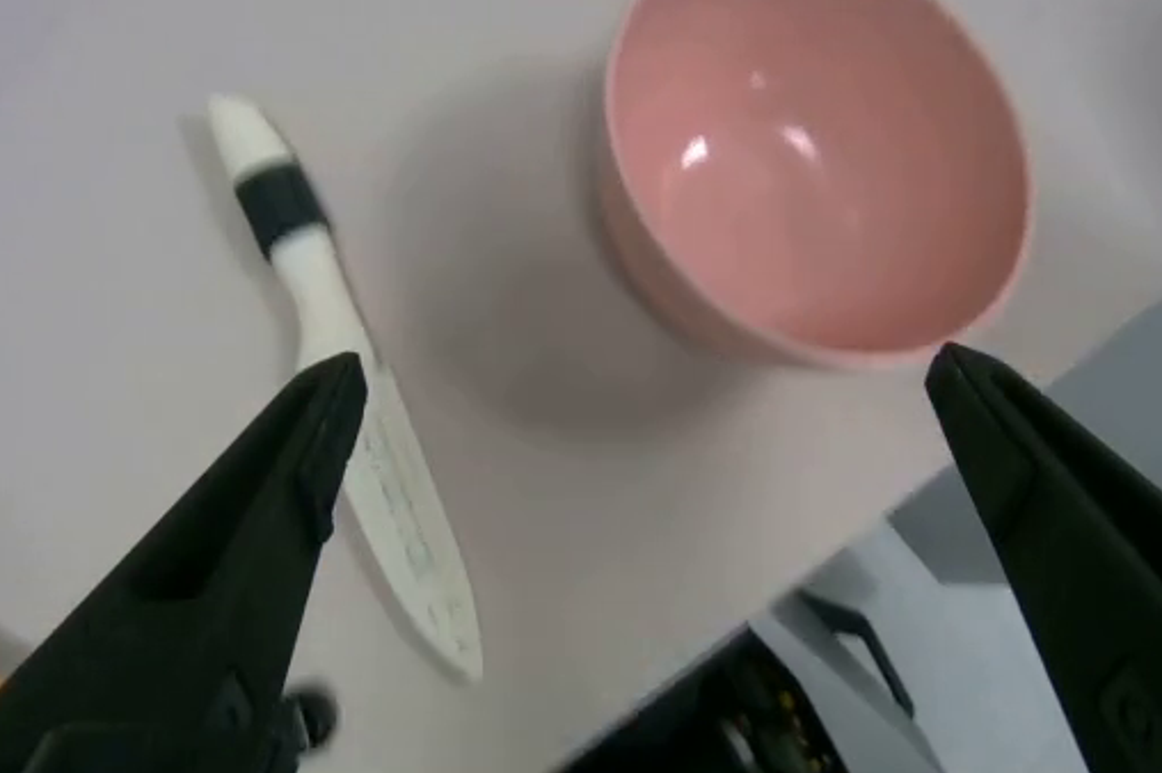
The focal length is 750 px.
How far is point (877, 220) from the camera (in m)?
0.289
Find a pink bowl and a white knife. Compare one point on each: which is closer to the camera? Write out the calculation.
Pink bowl: pixel (817, 165), depth ≈ 30.0 cm
White knife: pixel (390, 490), depth ≈ 23.8 cm
Compare the depths: 23.8 < 30.0
Answer: white knife
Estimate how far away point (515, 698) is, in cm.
24.3
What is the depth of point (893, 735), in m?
0.858
